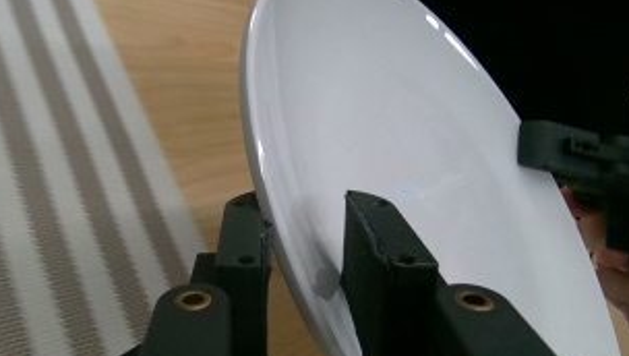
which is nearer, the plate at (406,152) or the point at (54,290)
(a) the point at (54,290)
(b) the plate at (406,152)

(a) the point at (54,290)

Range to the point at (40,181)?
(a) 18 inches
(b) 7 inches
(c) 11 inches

(b) 7 inches

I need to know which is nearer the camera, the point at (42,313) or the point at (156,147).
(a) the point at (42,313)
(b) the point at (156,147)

(a) the point at (42,313)

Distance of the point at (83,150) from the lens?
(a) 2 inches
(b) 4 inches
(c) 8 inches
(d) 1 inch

(c) 8 inches

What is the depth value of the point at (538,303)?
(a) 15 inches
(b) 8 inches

(b) 8 inches

